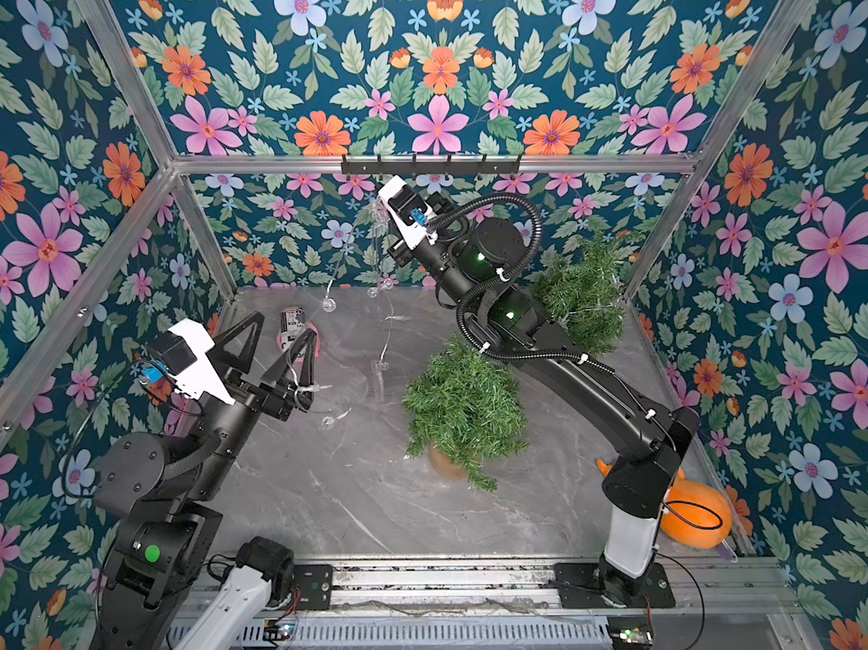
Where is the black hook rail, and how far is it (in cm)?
(379, 169), 93.3 cm
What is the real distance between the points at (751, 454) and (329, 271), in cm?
107.6
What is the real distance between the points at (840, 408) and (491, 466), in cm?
58.4
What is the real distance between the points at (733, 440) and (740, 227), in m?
0.45
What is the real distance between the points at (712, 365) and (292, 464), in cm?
96.4
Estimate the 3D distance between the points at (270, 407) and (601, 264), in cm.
60.6
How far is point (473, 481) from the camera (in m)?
0.74
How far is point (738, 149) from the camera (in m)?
0.87
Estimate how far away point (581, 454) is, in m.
0.92
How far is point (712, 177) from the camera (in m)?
0.94
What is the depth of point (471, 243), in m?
0.46
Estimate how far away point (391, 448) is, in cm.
92.6
